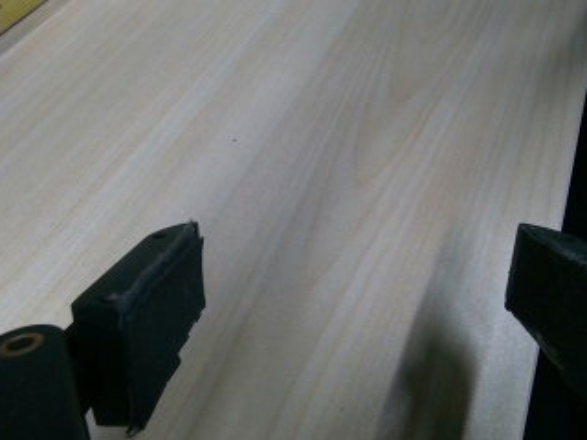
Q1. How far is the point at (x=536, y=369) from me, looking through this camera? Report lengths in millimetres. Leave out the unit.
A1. 106

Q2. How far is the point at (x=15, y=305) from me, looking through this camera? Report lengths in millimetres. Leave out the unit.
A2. 122

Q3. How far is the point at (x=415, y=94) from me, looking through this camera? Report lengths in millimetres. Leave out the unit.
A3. 156

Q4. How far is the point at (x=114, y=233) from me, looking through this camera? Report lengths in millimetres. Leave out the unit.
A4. 132

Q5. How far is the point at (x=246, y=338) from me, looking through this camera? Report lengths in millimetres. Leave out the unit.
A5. 115

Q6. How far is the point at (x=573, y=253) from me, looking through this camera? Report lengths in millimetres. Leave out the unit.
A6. 72

